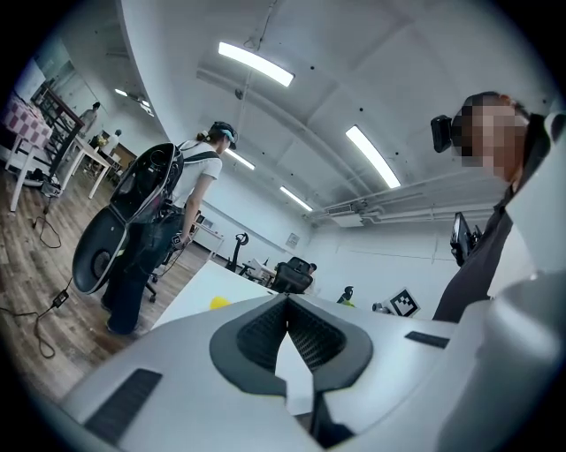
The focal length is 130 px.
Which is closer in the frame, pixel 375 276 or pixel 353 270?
pixel 375 276

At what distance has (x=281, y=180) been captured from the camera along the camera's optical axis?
13.285 ft

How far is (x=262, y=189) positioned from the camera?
496.1cm

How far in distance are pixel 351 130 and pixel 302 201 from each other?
253.7cm

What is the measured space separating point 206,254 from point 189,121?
162.32 inches

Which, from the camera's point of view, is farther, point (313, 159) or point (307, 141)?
point (313, 159)

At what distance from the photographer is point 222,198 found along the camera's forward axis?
175.04 inches

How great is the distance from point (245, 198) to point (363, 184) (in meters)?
3.803

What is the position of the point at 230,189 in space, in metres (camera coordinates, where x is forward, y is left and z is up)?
(4.551, 1.971, 1.380)

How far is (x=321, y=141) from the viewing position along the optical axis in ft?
7.894

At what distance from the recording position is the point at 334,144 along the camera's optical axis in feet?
8.297

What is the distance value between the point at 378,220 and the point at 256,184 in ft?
13.687

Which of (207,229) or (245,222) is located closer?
(207,229)

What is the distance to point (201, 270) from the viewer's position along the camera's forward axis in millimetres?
601

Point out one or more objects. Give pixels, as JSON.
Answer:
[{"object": "corn cob", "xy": [219, 304]}]

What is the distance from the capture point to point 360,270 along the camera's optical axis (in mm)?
2896

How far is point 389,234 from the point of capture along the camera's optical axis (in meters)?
2.709

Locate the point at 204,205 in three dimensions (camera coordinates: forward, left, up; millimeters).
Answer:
(4272, 2819, 779)
